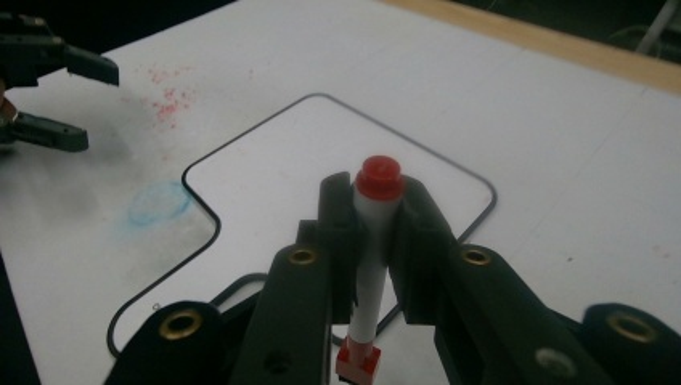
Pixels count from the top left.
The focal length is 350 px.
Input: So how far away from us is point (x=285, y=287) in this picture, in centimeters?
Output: Roughly 6.3 centimeters.
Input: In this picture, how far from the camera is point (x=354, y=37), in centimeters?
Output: It's roughly 42.9 centimeters from the lens.
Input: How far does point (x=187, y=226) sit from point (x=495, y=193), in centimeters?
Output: About 22.6 centimeters.
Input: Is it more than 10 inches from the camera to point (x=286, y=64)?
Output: yes
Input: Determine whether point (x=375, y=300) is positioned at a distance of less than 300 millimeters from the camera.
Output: yes
